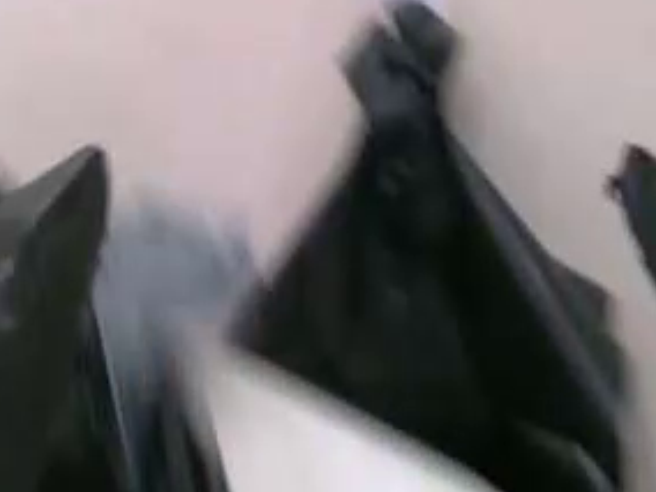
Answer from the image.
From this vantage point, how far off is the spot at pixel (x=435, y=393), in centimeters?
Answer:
Approximately 44.5 cm.
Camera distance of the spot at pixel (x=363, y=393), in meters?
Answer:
The depth is 0.465 m.
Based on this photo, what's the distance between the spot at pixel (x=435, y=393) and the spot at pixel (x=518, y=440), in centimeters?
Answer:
They're about 6.5 cm apart.
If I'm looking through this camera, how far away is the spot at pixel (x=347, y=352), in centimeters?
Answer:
Roughly 46.6 cm.
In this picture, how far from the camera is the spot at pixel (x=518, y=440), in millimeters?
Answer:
I'd say 390 mm.
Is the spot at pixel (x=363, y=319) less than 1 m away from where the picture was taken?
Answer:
Yes.
